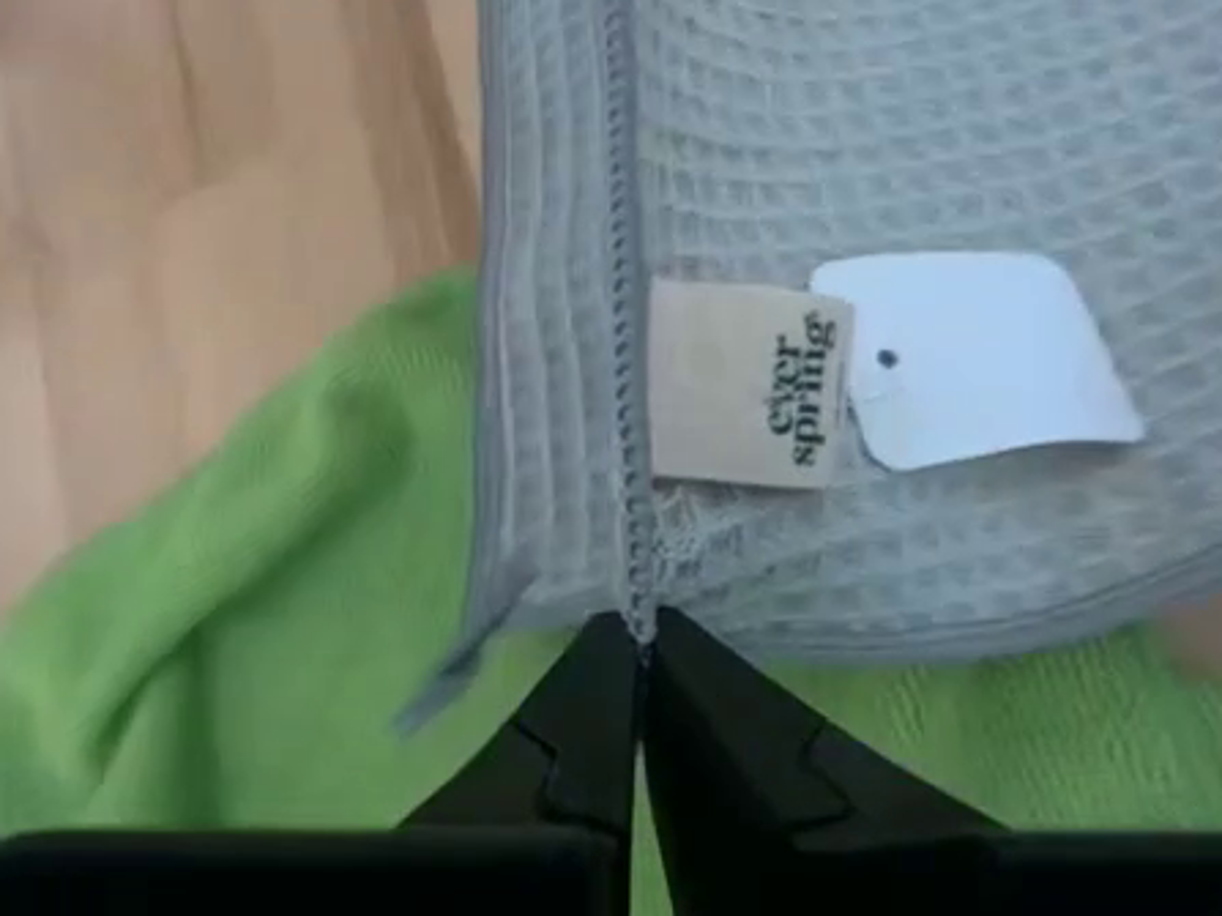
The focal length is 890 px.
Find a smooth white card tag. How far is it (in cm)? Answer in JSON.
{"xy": [982, 378], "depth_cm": 14.1}
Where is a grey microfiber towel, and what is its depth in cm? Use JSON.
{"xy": [1163, 138], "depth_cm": 14.7}
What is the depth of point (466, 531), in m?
0.19
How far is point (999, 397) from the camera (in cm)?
14.0
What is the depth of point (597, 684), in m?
0.08
